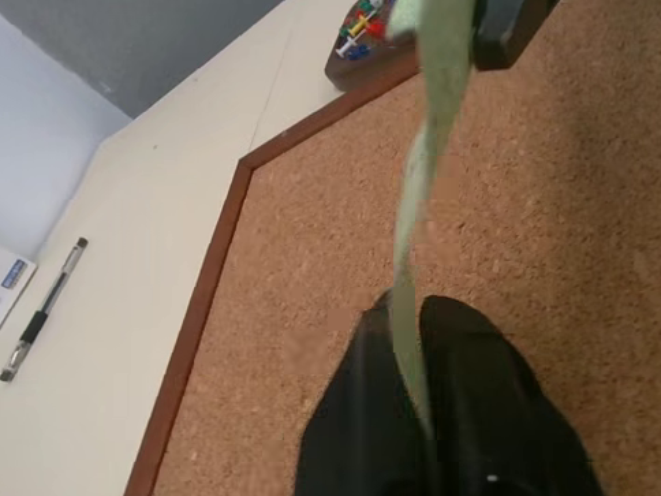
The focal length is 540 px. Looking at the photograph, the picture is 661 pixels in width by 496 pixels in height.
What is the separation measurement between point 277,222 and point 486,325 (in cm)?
19.2

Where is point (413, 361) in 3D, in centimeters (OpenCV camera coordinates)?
(1.1, 1.5, 7.1)

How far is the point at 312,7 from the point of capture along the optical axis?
49.6 centimetres

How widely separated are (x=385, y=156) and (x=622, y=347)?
13.9 cm

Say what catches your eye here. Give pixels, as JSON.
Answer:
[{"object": "green note", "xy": [444, 63]}]

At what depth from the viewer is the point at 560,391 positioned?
121mm

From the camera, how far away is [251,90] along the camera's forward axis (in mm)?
468

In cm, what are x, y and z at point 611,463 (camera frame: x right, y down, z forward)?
(5.8, 4.5, 10.5)

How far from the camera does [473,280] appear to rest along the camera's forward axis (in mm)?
159

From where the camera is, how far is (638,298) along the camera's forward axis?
12.1 centimetres

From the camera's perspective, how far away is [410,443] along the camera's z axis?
6.0cm

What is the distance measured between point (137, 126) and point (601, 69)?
2.114ft

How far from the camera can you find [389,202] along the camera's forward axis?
0.211 m

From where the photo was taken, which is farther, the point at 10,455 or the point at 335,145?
the point at 10,455

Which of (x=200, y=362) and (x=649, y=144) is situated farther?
(x=200, y=362)

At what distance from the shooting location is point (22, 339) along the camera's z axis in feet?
1.585

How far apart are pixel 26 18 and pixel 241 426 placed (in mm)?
763

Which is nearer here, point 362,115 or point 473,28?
point 473,28
